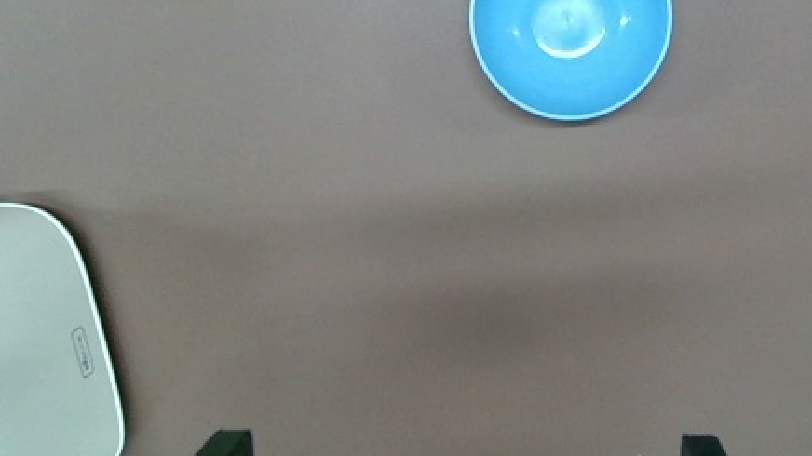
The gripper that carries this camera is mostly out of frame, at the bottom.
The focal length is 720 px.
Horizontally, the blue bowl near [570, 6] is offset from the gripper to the right.
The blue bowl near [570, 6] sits 509 mm from the camera.
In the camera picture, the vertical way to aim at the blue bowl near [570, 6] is up.
